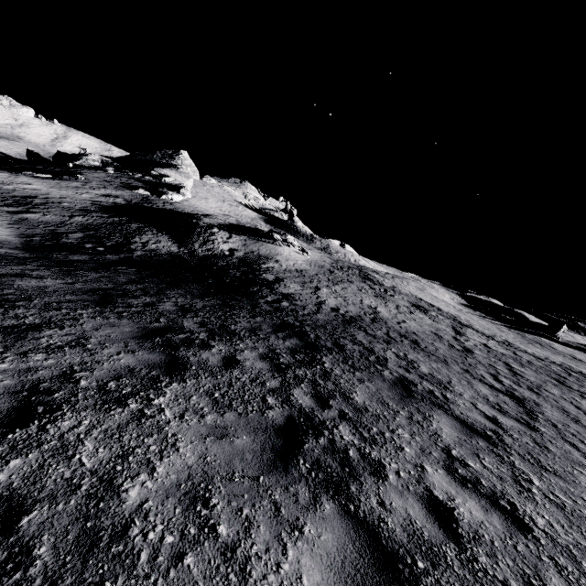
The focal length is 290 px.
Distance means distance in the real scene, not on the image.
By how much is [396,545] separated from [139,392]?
11.8 ft

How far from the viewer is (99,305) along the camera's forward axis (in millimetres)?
7555

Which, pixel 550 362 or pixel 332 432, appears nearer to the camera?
pixel 332 432

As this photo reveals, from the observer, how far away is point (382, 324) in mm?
14609

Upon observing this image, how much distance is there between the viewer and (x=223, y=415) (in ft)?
13.6

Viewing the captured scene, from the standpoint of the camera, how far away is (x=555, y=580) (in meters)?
2.90

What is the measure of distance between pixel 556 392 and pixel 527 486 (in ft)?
28.7

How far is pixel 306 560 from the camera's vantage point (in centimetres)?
244

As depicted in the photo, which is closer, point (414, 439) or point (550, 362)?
point (414, 439)

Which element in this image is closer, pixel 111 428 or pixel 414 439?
pixel 111 428

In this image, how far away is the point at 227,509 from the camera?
2707 millimetres

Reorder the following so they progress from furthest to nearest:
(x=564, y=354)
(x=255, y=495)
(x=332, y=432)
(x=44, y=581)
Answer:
1. (x=564, y=354)
2. (x=332, y=432)
3. (x=255, y=495)
4. (x=44, y=581)

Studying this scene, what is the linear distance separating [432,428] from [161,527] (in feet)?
15.4

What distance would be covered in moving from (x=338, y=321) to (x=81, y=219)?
23.2 metres

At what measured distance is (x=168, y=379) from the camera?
15.5 ft

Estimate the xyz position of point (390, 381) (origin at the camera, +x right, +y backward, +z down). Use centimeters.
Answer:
(237, -713, 215)

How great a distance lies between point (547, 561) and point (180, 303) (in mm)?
9581

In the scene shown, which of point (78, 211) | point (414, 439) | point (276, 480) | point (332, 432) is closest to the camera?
point (276, 480)

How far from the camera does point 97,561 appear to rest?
6.73 ft

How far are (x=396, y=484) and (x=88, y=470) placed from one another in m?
3.40

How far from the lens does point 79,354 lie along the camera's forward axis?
4.78 meters

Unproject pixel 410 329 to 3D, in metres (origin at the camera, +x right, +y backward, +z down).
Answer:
(6.20, -15.44, 1.91)

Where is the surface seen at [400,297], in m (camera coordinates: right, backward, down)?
(10.13, -27.59, 0.39)
